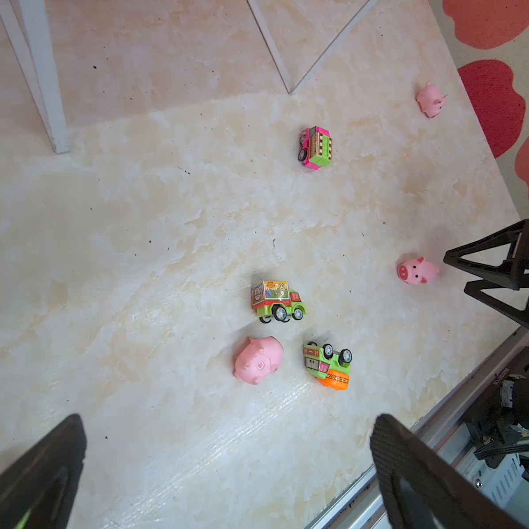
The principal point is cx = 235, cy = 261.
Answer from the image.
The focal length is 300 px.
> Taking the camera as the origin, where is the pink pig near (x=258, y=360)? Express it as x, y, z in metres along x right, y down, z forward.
[0.026, 0.087, 0.268]
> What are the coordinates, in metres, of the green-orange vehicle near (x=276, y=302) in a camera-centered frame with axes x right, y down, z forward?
[0.045, 0.040, 0.288]
